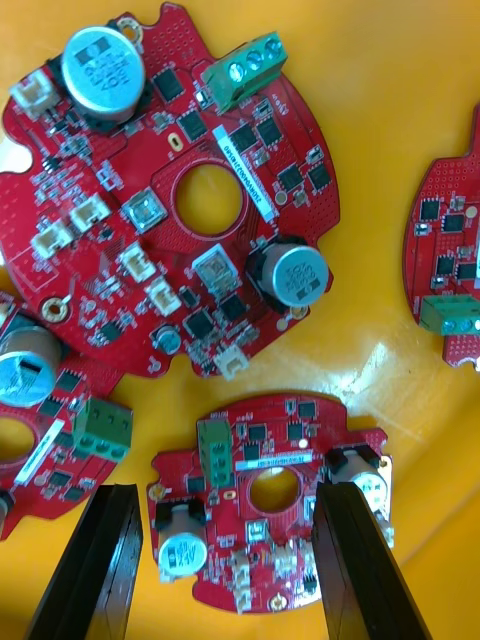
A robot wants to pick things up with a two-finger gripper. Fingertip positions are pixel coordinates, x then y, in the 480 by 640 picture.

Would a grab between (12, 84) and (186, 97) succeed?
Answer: Yes

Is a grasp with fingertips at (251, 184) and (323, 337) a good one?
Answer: Yes

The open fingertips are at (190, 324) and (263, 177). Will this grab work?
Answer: No

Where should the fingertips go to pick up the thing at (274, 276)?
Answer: [[250, 344], [311, 201]]

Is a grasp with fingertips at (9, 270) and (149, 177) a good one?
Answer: Yes

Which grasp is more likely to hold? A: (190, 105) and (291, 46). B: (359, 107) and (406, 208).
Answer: A

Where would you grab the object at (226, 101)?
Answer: [[209, 3], [270, 139]]

